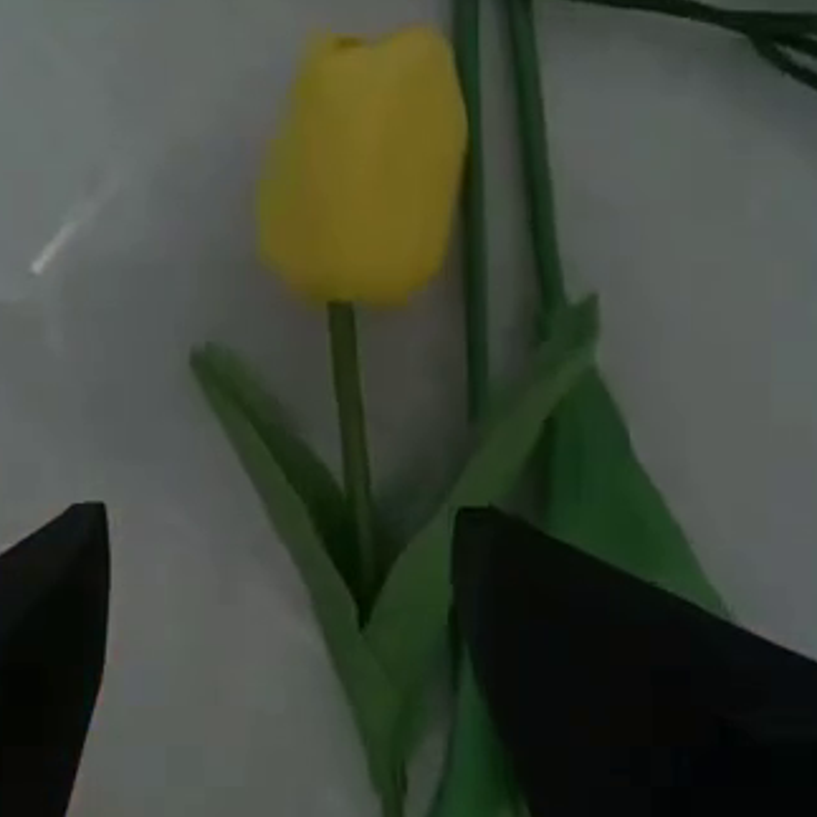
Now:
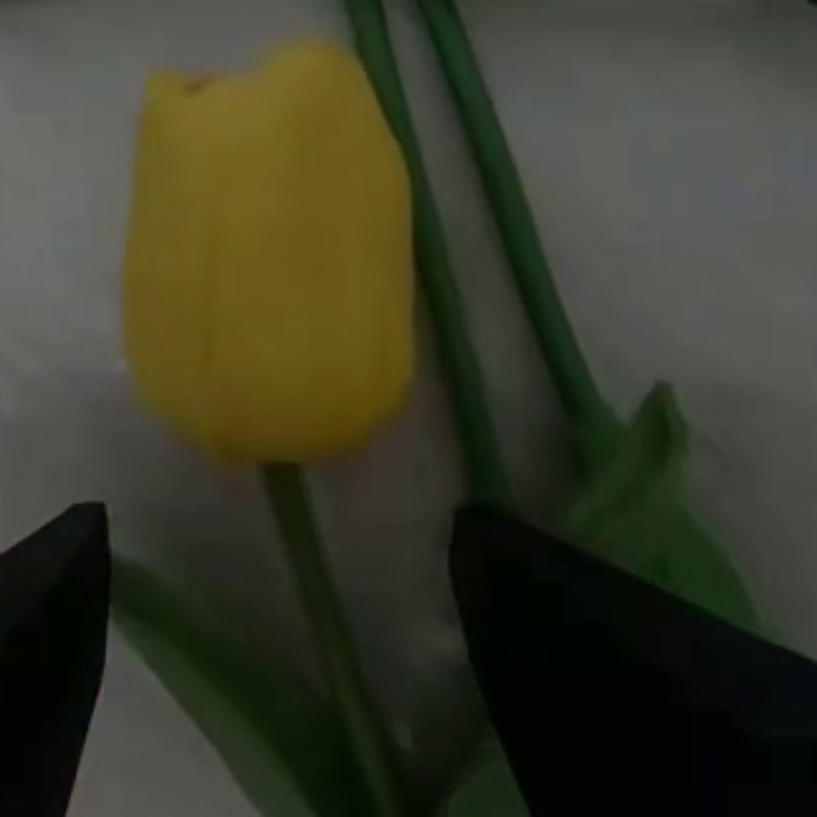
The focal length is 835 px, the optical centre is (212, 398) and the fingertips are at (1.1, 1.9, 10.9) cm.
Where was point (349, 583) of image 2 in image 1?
[376, 397]
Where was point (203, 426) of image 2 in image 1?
[292, 272]
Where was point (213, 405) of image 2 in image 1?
[303, 264]
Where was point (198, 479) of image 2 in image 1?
[276, 310]
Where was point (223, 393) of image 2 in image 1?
[313, 257]
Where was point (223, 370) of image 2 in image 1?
[316, 243]
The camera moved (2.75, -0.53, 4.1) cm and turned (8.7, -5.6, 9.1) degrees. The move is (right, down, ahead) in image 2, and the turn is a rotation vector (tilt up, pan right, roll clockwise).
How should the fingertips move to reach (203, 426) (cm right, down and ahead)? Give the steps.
Match in image 1: (292, 272)
Lens distortion: small
Corrected for the turn = (292, 272) rotated by (-8.7, 5.6, -9.1) degrees = (363, 381)
Shift in x = 363 - 203 = 160 px
Pixels from centre = 363 - 212 = 151 px
Depth = (focal length * move right - pixels from centre * move ahead) / shift = (835 * 2.75 - 151 * 4.1) / 160 = (2296.25 - 619.1) / 160 = 1677.15 / 160 = 10.5 cm
Right of the camera = (x - centre x) * depth / focal length = (203 - 212) * 10.5 / 835 = -0.1 cm
Down from the camera = (y - centre y) * depth / focal length = (426 - 398) * 10.5 / 835 = 0.4 cm
Offset = (right, down, depth) - fingertips = (-0.1, 0.4, 10.5) - (1.1, 1.9, 10.9) = (-1.2, -1.5, -0.4) cm
Between the fingers? maybe
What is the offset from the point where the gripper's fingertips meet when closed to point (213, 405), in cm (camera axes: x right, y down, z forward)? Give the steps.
Match in image 1: (303, 264)
Lens distortion: small
Corrected for the turn = (303, 264) rotated by (-8.7, 5.6, -9.1) degrees = (372, 371)
Shift in x = 372 - 213 = 159 px
Pixels from centre = 372 - 212 = 160 px
Depth = (focal length * move right - pixels from centre * move ahead) / shift = (835 * 2.75 - 160 * 4.1) / 159 = (2296.25 - 656) / 159 = 1640.25 / 159 = 10.3 cm
Right of the camera = (x - centre x) * depth / focal length = (213 - 212) * 10.3 / 835 = 0.0 cm
Down from the camera = (y - centre y) * depth / focal length = (405 - 398) * 10.3 / 835 = 0.1 cm
Offset = (right, down, depth) - fingertips = (0.0, 0.1, 10.3) - (1.1, 1.9, 10.9) = (-1.1, -1.8, -0.6) cm
Between the fingers? no
